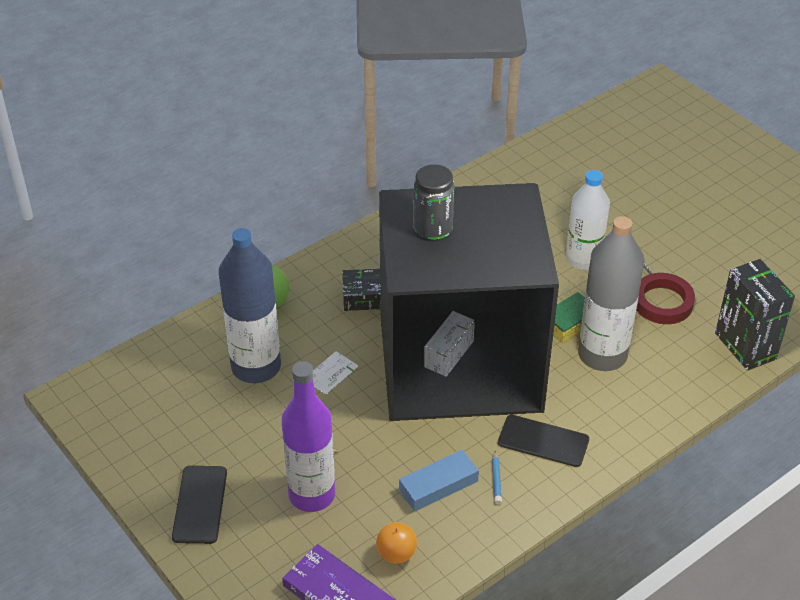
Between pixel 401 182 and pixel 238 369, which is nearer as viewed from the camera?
pixel 238 369

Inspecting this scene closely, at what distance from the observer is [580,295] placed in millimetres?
2511

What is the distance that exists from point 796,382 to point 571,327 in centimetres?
115.5

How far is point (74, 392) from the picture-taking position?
7.862 feet

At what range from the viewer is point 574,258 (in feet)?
8.520

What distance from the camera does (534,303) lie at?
2366 millimetres

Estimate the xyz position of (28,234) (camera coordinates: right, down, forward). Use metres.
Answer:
(-1.004, -0.177, 3.764)

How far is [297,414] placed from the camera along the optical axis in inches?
81.70

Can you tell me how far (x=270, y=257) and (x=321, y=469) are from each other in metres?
1.609

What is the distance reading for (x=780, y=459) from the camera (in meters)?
3.229

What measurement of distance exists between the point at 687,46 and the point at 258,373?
245.9 cm

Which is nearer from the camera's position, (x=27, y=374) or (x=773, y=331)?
(x=773, y=331)

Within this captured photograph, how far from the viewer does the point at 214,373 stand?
7.961 ft

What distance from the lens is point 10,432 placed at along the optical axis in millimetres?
3285

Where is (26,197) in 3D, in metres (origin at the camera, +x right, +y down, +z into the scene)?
(-1.006, -0.276, 3.752)

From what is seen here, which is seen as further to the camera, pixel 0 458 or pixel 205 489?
pixel 0 458

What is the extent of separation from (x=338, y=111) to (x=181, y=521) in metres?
2.148

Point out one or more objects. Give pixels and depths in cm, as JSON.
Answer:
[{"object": "phone", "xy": [543, 440], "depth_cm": 231.2}]
